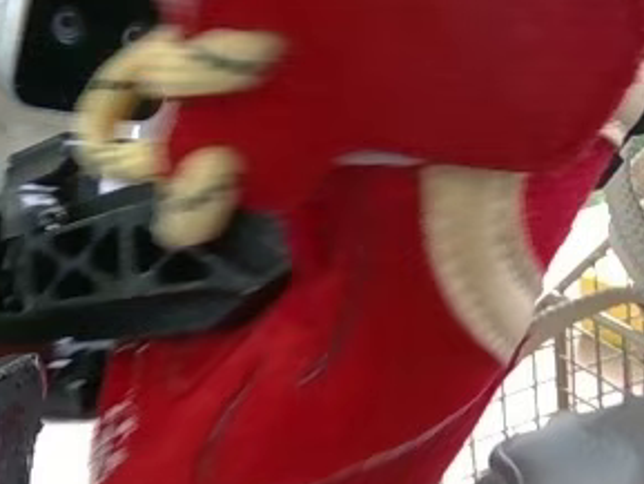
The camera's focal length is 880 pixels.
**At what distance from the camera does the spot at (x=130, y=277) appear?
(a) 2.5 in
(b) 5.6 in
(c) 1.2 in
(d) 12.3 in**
b

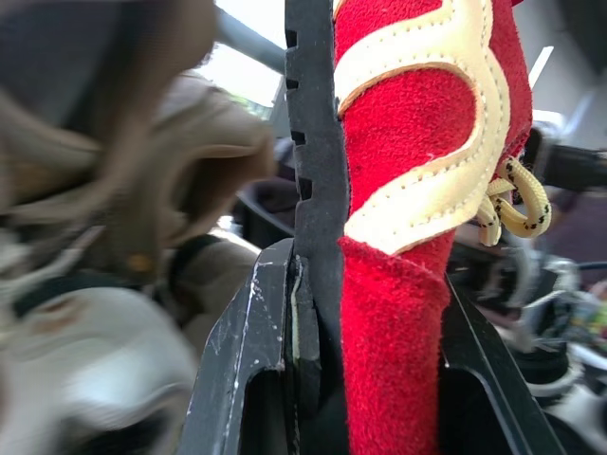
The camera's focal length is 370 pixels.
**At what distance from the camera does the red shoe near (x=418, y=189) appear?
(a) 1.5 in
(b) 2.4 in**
b

